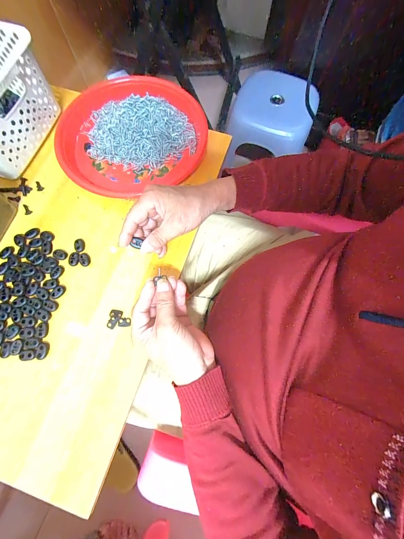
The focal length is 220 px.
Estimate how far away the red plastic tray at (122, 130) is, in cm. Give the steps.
Endpoints: (54, 135), (208, 135)
Real size ≈ 27.0 cm
Apparent size = 208 − 54 = 154 px
Distance = focal length × real size / apparent size = 220 × 27.0 / 154 = 38.6 cm
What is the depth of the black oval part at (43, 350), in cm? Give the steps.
Endpoints: (42, 341), (42, 359)
Real size ≈ 2.5 cm
Apparent size = 359 − 341 = 18 px
Distance = focal length × real size / apparent size = 220 × 2.5 / 18 = 30.6 cm
